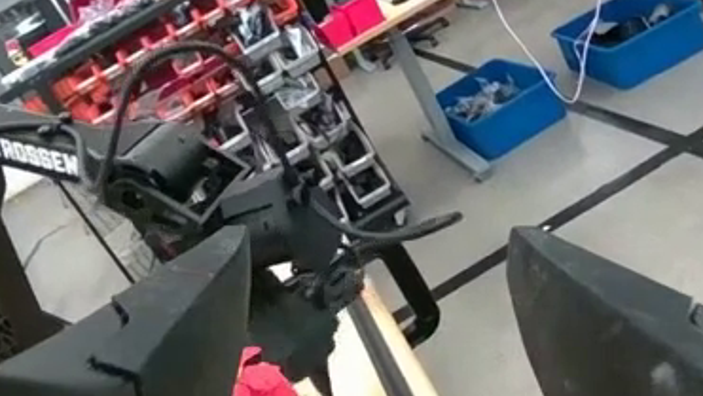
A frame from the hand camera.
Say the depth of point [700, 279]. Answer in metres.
approx. 1.62 m
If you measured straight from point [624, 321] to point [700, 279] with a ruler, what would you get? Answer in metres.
approx. 1.78 m
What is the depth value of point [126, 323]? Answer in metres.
approx. 0.07 m
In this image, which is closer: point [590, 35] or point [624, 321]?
point [624, 321]
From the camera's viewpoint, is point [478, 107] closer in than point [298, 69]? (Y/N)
N
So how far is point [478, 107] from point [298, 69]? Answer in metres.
approx. 0.97 m
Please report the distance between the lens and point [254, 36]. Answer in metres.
approx. 2.16 m
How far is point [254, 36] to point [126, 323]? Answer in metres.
approx. 2.20 m
